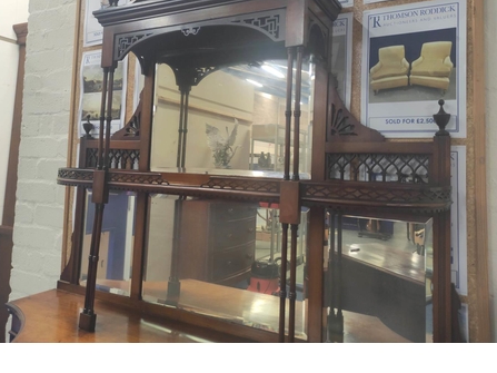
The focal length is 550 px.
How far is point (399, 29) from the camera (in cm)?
166.1
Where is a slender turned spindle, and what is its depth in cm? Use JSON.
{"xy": [295, 177], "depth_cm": 148.1}
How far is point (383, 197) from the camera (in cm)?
140.3
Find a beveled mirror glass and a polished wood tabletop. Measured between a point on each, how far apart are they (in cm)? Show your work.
Beveled mirror glass: at (222, 259), depth ≈ 178.2 cm
Polished wood tabletop: at (143, 327), depth ≈ 179.2 cm
Gap in the image plane ≈ 34.3 cm
Depth gap = 179.2 − 178.2 = 1.0 cm
Distance = √(gap in the image plane² + depth gap²) = √(34.3² + 1.0²) = 34.3 cm
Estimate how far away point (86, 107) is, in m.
2.29
